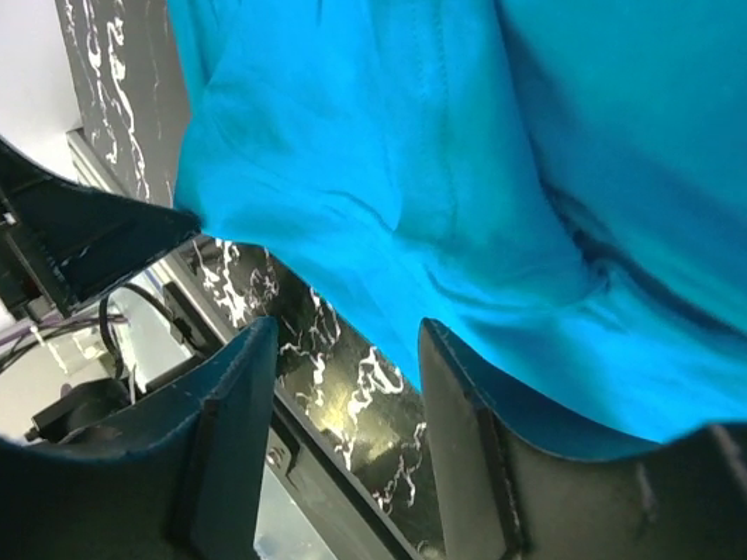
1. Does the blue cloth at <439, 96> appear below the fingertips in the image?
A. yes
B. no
B
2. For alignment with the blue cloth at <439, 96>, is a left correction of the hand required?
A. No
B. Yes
A
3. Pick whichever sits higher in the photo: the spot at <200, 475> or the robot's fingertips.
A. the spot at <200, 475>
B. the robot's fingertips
B
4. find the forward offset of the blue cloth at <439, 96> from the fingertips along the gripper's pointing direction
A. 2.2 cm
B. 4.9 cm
B
